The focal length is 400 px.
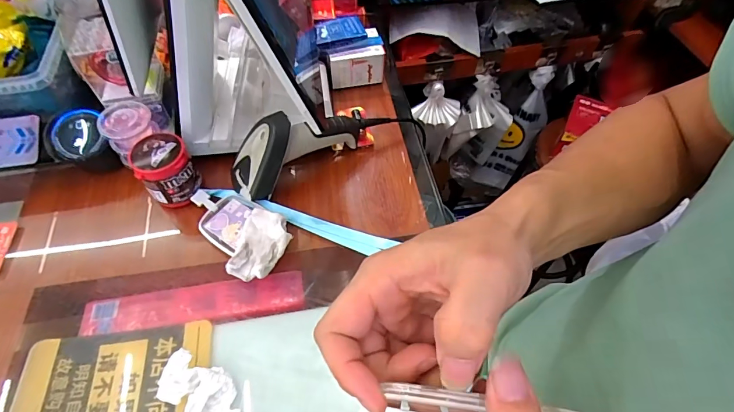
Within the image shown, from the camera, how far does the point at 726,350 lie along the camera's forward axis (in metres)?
0.18

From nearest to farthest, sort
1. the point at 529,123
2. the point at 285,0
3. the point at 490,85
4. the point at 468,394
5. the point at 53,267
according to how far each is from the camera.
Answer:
the point at 468,394 < the point at 53,267 < the point at 285,0 < the point at 490,85 < the point at 529,123

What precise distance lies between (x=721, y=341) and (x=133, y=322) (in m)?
0.56

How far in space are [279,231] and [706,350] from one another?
1.287 ft

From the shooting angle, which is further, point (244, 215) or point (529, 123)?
point (529, 123)

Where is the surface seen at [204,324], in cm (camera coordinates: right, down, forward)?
(-19.3, 14.0, 47.4)

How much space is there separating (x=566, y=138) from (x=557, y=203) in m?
0.81

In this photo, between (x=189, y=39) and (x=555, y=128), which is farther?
(x=555, y=128)

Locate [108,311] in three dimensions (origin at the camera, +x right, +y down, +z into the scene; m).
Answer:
(-0.322, 0.132, 0.499)

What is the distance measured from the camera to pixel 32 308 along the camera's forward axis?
17.75 inches

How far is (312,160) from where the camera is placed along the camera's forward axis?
0.60 meters

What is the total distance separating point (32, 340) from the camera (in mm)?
449

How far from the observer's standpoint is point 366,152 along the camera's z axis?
592mm

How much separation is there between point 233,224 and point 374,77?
1.120 feet

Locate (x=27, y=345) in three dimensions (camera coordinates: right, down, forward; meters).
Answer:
(-0.378, 0.155, 0.445)

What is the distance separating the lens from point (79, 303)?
0.48m

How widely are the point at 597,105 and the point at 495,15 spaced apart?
342mm

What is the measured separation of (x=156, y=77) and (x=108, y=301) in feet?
0.98

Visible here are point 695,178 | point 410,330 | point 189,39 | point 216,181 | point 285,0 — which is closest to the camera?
point 410,330

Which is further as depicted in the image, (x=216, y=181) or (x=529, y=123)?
(x=529, y=123)

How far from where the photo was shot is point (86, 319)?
0.49m

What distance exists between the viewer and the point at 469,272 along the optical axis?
16.8cm

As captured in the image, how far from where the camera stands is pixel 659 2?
3.315 ft
